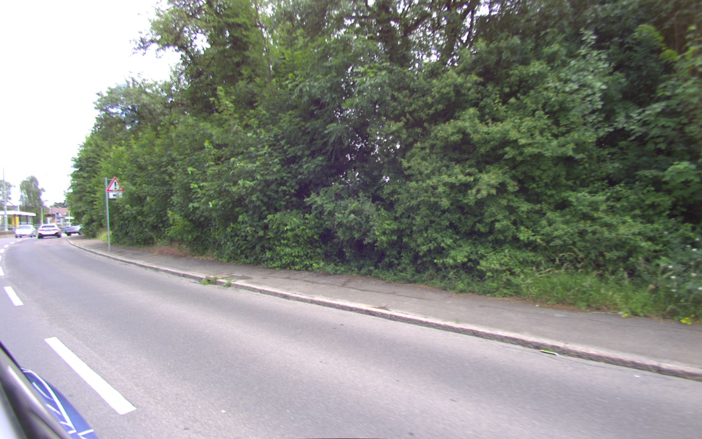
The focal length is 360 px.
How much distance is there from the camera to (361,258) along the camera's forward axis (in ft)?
30.6

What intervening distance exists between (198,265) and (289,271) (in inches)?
147

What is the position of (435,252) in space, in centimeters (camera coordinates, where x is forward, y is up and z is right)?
(768, -71, 189)

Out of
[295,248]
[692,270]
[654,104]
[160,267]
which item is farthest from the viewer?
[160,267]

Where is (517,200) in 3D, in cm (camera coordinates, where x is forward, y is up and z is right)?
(662, 31, 312)

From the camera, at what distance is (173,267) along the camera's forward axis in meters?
11.6

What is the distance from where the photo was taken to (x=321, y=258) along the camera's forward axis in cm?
988

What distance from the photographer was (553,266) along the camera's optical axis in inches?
257

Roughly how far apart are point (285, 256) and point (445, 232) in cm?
474

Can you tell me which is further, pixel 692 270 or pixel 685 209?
pixel 685 209

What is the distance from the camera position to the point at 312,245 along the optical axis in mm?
9970

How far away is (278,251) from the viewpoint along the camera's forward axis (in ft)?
34.0

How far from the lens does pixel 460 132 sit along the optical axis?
6854 millimetres

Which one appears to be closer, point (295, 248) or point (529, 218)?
point (529, 218)

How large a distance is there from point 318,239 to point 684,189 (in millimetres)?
7409

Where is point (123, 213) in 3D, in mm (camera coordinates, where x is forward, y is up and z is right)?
(20798, 261, -12649)

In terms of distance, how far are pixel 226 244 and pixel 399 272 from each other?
257 inches

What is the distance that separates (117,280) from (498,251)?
9.38 meters

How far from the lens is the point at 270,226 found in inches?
410

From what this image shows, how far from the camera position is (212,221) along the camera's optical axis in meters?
13.7

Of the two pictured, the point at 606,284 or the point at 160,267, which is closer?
the point at 606,284

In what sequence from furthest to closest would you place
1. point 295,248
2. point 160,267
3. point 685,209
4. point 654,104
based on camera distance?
point 160,267 → point 295,248 → point 654,104 → point 685,209

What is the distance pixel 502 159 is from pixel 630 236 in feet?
8.22
